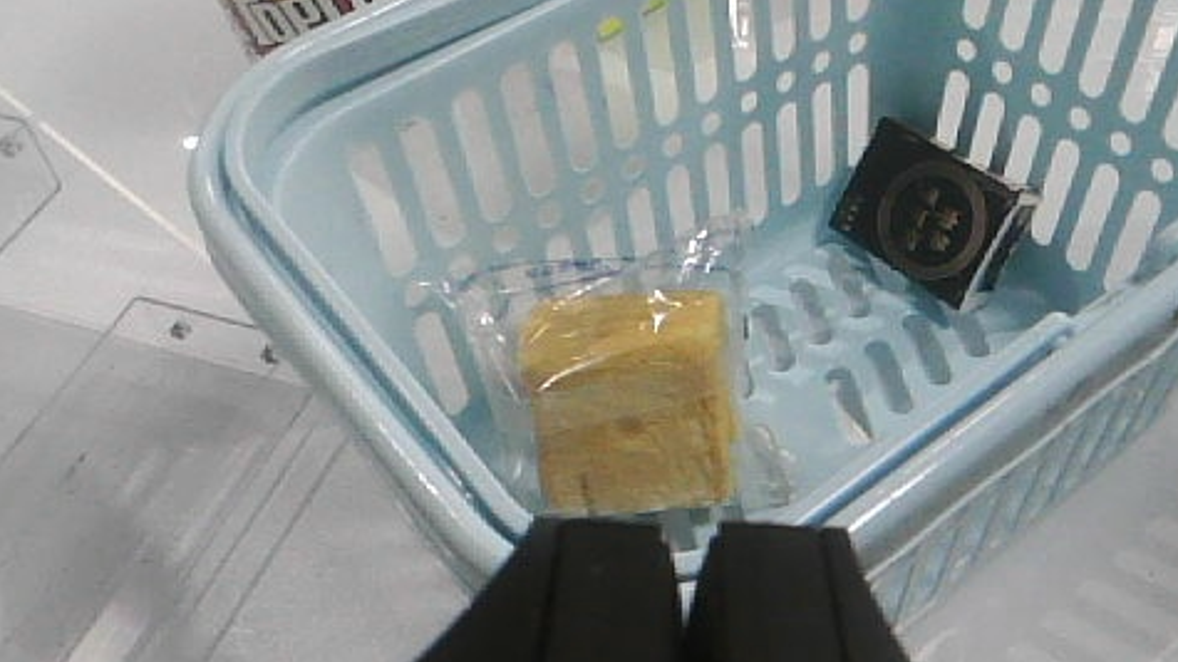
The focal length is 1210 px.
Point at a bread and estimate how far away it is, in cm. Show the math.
Position in the image: (621, 370)
Endpoints: (534, 411), (731, 393)
Size in pixels = sqrt((731 - 534)^2 + (411 - 393)^2) = 198 px
Actual size: about 6.9 cm
Depth = focal length * actual size / size in pixels = 1210 * 6.9 / 198 = 42.2 cm
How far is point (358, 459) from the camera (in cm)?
49.4
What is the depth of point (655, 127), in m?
0.452
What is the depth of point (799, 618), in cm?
9.8
